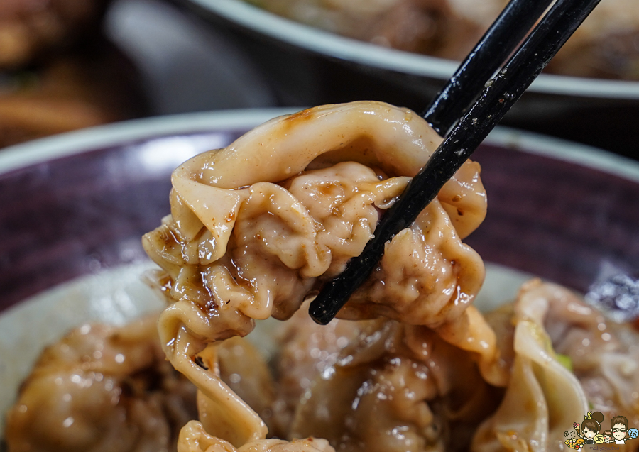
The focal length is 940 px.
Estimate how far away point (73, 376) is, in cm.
21.7
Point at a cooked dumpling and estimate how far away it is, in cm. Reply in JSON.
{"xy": [308, 238], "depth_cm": 16.6}
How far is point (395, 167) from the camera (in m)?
0.175
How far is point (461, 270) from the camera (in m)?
0.181
